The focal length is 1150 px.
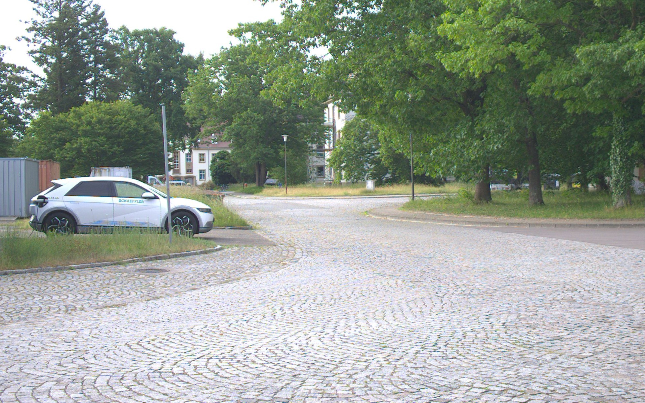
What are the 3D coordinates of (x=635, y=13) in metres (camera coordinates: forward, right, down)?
(35.06, 9.59, -5.55)

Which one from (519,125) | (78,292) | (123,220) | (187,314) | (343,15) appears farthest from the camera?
(343,15)

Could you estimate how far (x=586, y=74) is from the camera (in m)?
31.8

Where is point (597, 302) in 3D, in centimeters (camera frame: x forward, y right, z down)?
(1347, 324, 122)

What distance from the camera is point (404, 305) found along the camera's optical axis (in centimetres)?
1345

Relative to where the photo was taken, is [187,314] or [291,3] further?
[291,3]

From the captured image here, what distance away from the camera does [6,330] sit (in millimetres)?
13155

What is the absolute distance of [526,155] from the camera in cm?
3948

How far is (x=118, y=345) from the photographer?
10.7 meters

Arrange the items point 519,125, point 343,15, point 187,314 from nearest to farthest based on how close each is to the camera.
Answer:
point 187,314
point 519,125
point 343,15

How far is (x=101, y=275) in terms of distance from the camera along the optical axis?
1975cm

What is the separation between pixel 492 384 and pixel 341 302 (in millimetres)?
5556

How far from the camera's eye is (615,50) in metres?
30.1

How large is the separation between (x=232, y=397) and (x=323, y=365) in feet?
4.45

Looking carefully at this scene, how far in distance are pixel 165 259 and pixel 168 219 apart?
6551 mm

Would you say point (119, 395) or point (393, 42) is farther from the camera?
point (393, 42)

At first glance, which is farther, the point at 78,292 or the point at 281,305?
the point at 78,292

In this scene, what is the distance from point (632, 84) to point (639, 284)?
56.0ft

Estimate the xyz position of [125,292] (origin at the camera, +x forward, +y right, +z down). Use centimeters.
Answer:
(1710, -290, 140)

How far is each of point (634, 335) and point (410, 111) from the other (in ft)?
107

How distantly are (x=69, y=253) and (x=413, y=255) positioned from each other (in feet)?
22.0

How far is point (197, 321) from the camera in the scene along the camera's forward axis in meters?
12.4

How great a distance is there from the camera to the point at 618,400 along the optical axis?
26.4 feet
